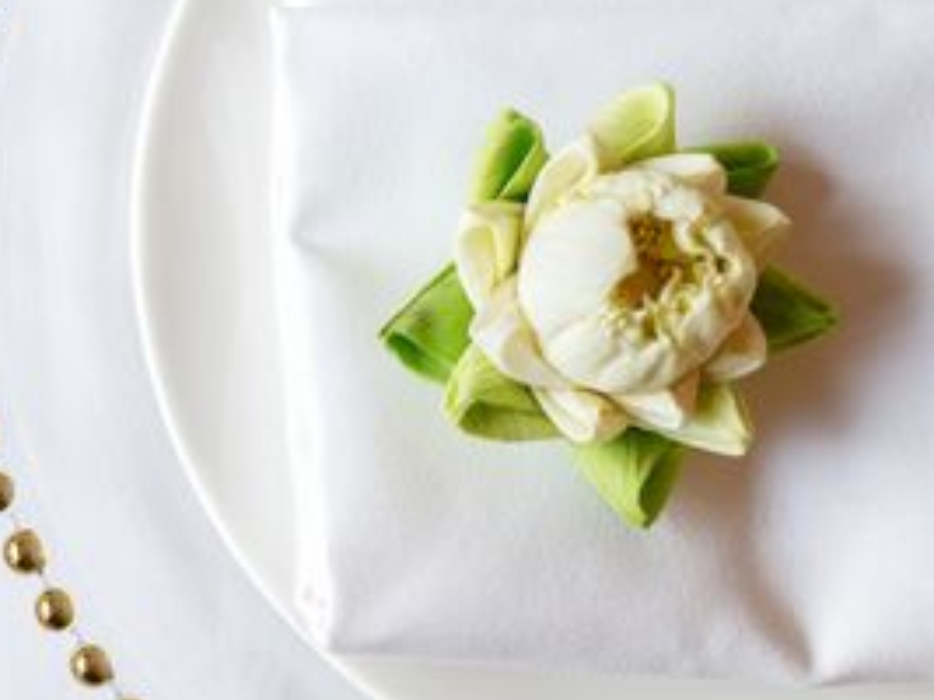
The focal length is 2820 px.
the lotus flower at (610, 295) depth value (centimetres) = 50.0
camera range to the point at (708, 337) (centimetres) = 50.2
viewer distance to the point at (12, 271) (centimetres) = 61.3
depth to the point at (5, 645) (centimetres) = 60.6
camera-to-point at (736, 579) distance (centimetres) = 54.3
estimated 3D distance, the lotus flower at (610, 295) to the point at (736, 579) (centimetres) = 7.4
